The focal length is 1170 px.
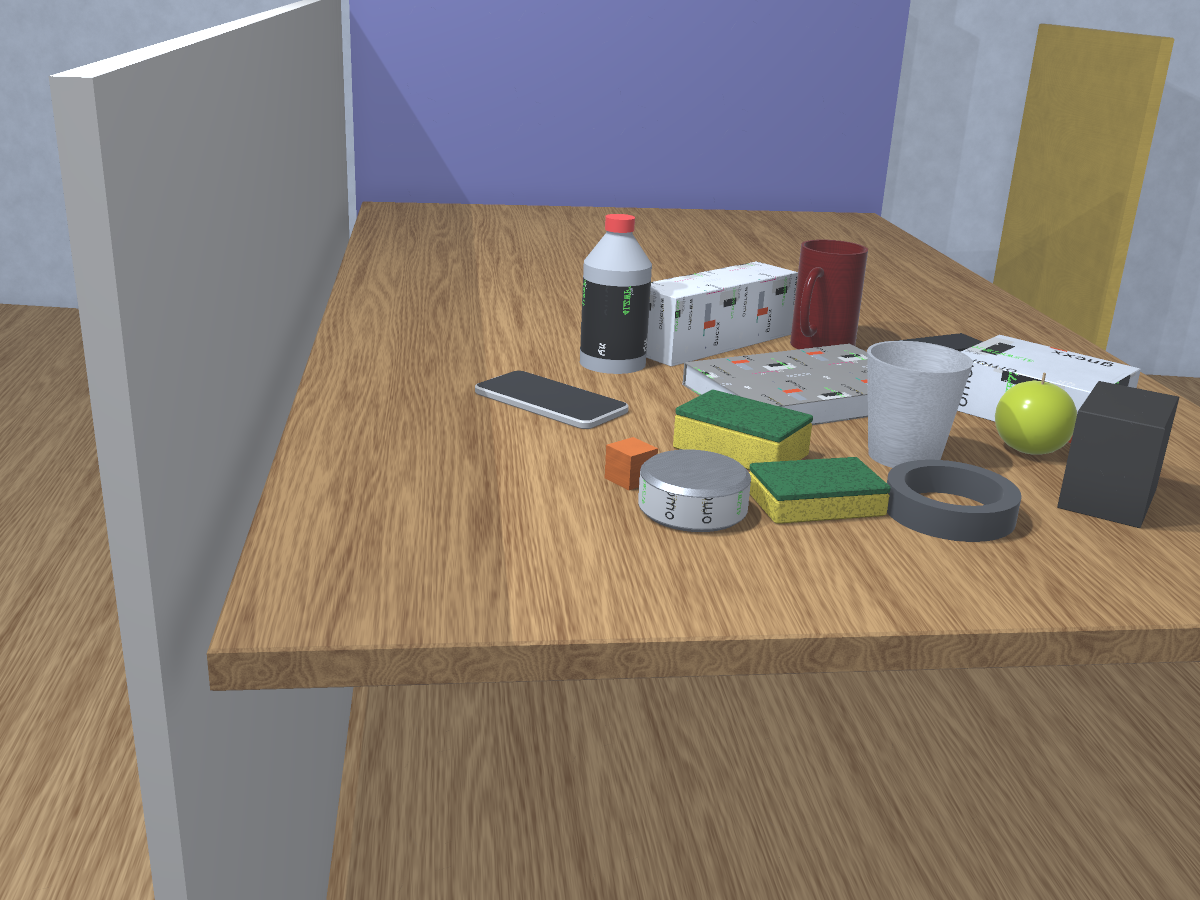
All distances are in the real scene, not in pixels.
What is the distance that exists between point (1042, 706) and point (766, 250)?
995 millimetres

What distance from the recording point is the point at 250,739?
996 mm

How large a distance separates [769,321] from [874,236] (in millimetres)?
665

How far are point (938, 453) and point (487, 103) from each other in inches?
47.37

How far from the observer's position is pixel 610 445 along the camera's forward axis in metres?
0.946

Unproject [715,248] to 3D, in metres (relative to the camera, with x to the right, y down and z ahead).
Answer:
(0.175, -0.305, 1.771)

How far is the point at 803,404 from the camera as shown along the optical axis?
1081 mm

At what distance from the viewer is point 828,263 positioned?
1260 millimetres

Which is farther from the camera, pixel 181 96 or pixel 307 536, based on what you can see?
pixel 307 536

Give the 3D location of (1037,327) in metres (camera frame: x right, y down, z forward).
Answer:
(0.540, -0.151, 1.443)

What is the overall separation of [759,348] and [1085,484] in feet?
1.499

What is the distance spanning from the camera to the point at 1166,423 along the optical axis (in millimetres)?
894

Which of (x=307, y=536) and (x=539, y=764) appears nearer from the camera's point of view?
(x=307, y=536)

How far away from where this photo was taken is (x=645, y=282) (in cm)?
118.3

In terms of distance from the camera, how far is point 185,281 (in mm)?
757

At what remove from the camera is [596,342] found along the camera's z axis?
1198 mm
